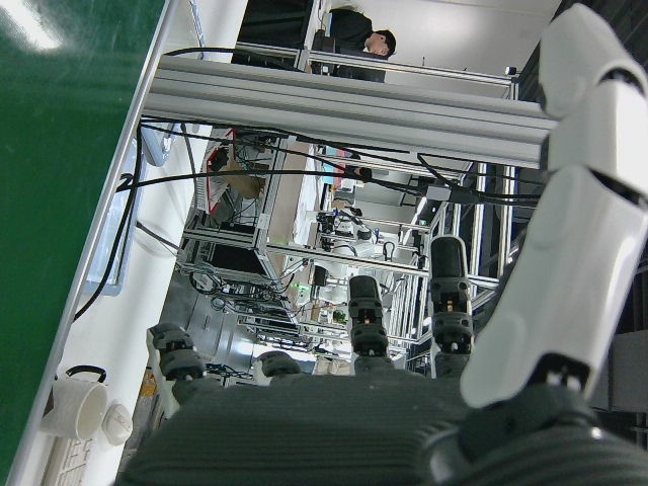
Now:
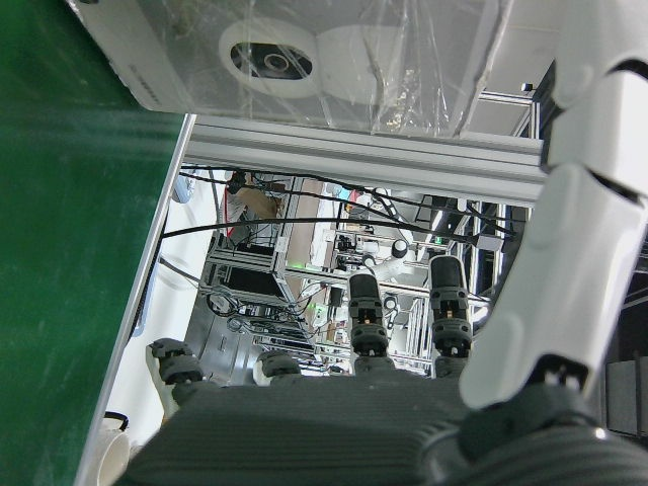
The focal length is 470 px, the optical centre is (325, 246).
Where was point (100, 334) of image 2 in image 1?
[65, 243]
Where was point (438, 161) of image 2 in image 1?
[391, 115]
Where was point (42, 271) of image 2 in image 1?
[9, 169]
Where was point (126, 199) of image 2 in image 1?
[87, 123]
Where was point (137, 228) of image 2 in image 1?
[99, 153]
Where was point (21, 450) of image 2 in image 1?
out of view
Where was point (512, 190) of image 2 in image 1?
[459, 143]
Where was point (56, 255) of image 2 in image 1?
[21, 158]
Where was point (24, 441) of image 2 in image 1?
out of view
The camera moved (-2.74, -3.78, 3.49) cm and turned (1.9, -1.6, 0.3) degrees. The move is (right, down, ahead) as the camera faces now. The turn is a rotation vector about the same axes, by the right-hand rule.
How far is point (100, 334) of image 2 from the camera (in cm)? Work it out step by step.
Match in image 1: (65, 243)
Lens distortion: small
Without the rotation = (65, 243) rotated by (-1.9, 1.6, -0.3) degrees = (82, 260)
Shift in y = 260 − 334 = -74 px
Pixels from centre = 260 − 246 = 14 px
Depth = (focal length × move down − pixels from centre × move ahead) ÷ shift = (470 × (-3.78) − 14 × 3.49) ÷ (-74) = (-1776.6 − 48.86) ÷ (-74) = -1825.46 ÷ (-74) = 24.7 cm
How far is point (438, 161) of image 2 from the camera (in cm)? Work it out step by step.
Match in image 1: (391, 115)
Lens distortion: small
Without the rotation = (391, 115) rotated by (-1.9, 1.6, -0.3) degrees = (403, 131)
Shift in x = 403 − 438 = -35 px
Pixels from centre = 403 − 325 = 78 px
Depth = (focal length × move right − pixels from centre × move ahead) ÷ shift = (470 × (-2.74) − 78 × 3.49) ÷ (-35) = (-1287.8 − 272.22) ÷ (-35) = -1560.02 ÷ (-35) = 44.6 cm
